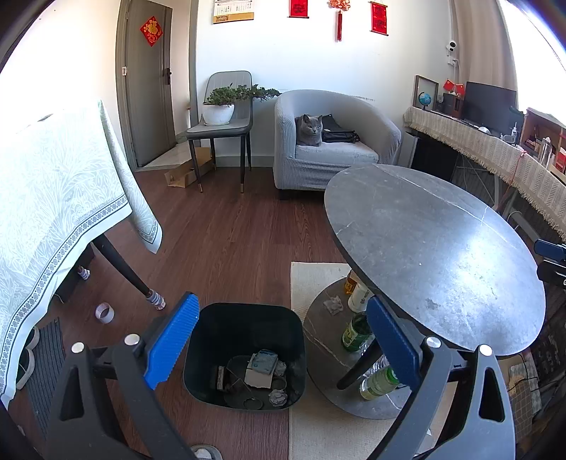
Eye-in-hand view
The photo places the dark square plastic bin at pixel 244,350 at a depth of 57.5 cm.
The vector from the round dark lid at pixel 252,403 to the dark square plastic bin at pixel 244,350 has a length of 17.0 cm.
Of the round dark lid at pixel 252,403 and the spot at pixel 198,76, the one nearer the lens is the round dark lid at pixel 252,403.
Judging by eye, the crumpled paper scrap at pixel 333,304 is 60.7 cm from the camera.
The distance between the camera and the spot at pixel 404,93 comes out to 129.0 cm.
From the viewpoint of this photo, the spot at pixel 319,311 is 59.1 cm away.
Looking through the camera, the spot at pixel 216,124 is about 125.6 cm away.
The distance from the crumpled paper scrap at pixel 333,304 to the spot at pixel 319,311 is 4.9 cm.
